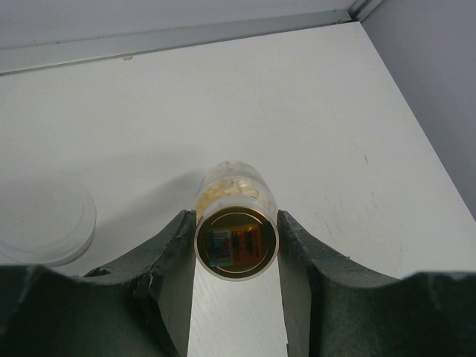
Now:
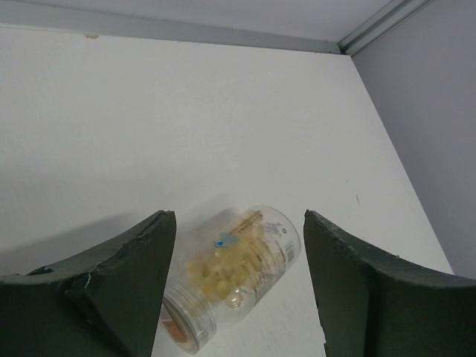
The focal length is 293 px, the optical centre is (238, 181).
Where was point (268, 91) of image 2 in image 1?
[275, 74]
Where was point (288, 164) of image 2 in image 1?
[297, 136]
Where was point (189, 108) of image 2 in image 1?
[207, 101]
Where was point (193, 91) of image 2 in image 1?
[209, 86]
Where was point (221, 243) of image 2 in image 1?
hidden
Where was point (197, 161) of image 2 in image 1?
[217, 143]
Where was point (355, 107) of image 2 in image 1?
[364, 73]
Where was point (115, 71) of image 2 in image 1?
[148, 82]
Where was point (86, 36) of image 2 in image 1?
[124, 59]
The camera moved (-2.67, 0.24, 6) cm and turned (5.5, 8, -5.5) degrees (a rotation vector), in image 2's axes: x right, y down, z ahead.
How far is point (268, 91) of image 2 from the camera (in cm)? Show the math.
Same point in image 1: (275, 74)
Lens distortion: small
Without the rotation = (275, 74) rotated by (-5.5, -8, 5.5) degrees = (242, 108)
Parallax in x = 242 − 268 = -26 px
Pixels from centre = 242 − 238 = 4 px
Depth = (focal length × move right − pixels from centre × move ahead) / parallax = (293 × (-2.67) − 4 × 6) / (-26) = (-782.31 − 24) / (-26) = -806.31 / (-26) = 31.0 cm
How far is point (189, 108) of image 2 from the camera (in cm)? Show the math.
Same point in image 1: (207, 101)
Lens distortion: small
Without the rotation = (207, 101) rotated by (-5.5, -8, 5.5) degrees = (173, 125)
Parallax in y = 125 − 108 = 17 px
Pixels from centre = 125 − 181 = -56 px
Depth = (focal length × move down − pixels from centre × move ahead) / parallax = (293 × 0.24 − (-56) × 6) / 17 = (70.32 − (-336)) / 17 = 406.32 / 17 = 23.9 cm
